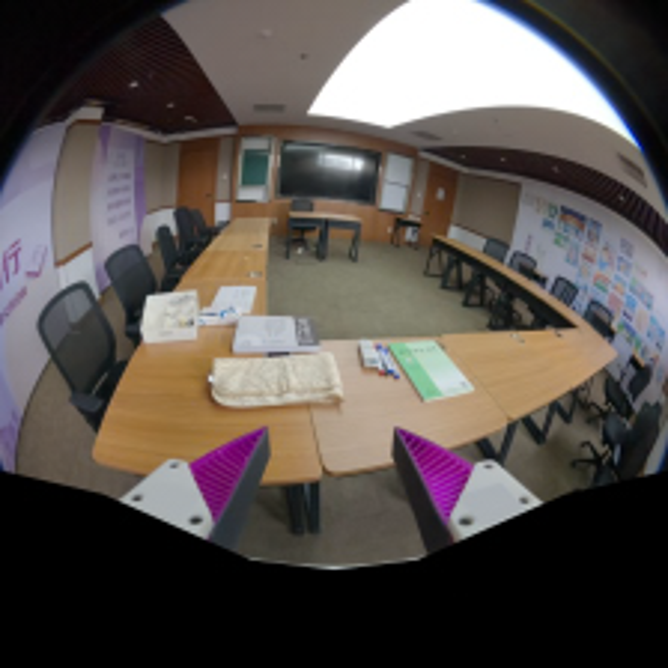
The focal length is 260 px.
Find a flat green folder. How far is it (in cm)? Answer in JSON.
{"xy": [433, 371], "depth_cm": 82.7}
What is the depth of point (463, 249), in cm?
348.9
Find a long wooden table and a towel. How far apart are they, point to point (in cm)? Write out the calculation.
Long wooden table: pixel (359, 418), depth ≈ 63.7 cm
Towel: pixel (275, 377), depth ≈ 69.4 cm
Gap across the image ≈ 24.3 cm
Depth gap = 69.4 − 63.7 = 5.7 cm
Total distance = √(gap across the image² + depth gap²) = √(24.3² + 5.7²) = 25.0 cm
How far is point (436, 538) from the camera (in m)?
0.064
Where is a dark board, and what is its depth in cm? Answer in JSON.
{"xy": [329, 174], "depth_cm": 507.0}
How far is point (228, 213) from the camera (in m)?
5.123
